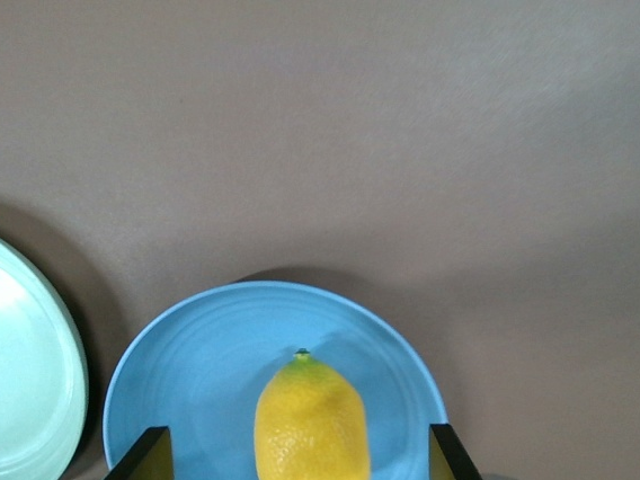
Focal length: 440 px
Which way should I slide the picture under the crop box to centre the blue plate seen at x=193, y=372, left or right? right
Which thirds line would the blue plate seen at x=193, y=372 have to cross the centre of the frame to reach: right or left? right
